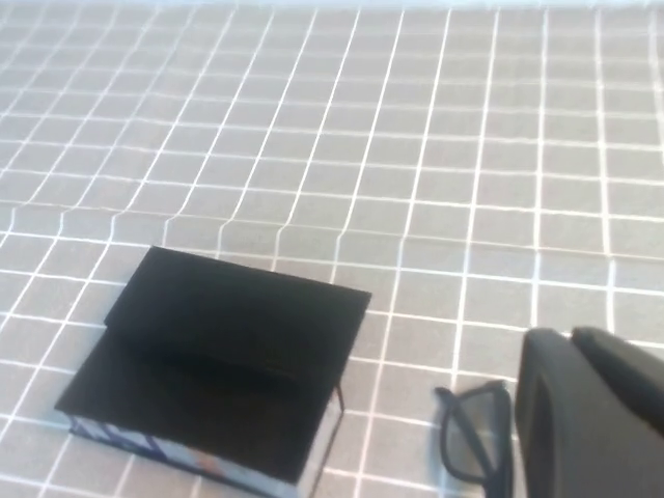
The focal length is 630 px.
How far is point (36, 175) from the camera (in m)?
0.602
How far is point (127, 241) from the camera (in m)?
0.533
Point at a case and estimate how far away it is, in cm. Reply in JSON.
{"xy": [219, 354], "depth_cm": 40.3}
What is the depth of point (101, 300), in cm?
49.6
